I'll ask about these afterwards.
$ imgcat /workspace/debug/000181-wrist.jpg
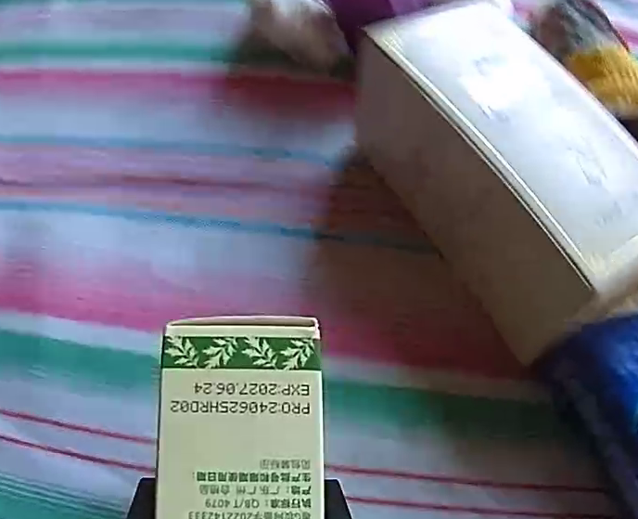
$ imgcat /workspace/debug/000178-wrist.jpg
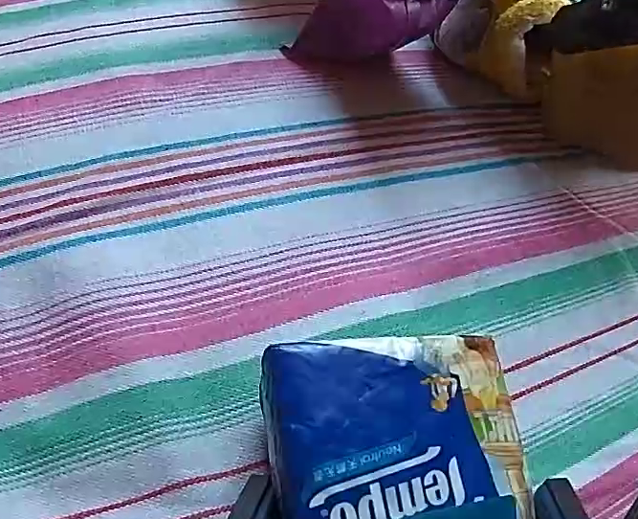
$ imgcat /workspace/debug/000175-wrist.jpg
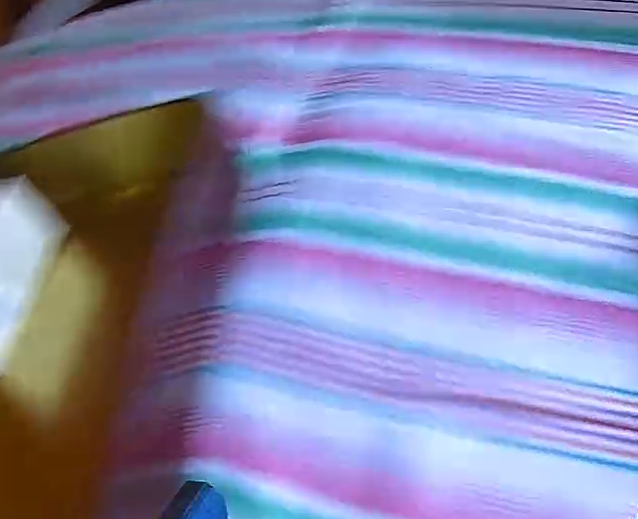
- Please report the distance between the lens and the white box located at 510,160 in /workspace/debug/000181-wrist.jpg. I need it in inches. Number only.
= 6.1
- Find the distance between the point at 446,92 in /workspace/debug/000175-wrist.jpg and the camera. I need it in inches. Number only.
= 13.3
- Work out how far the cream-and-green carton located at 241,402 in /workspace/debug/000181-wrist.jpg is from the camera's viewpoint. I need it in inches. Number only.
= 4.1
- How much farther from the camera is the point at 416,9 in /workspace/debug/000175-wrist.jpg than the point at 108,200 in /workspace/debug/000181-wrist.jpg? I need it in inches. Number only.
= 7.5
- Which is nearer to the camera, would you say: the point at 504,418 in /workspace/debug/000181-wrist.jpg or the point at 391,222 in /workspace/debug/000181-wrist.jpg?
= point at 504,418 in /workspace/debug/000181-wrist.jpg
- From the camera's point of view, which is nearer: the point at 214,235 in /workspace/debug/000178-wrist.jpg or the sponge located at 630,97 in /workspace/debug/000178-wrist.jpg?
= point at 214,235 in /workspace/debug/000178-wrist.jpg
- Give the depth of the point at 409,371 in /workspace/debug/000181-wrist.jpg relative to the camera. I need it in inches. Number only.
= 6.9
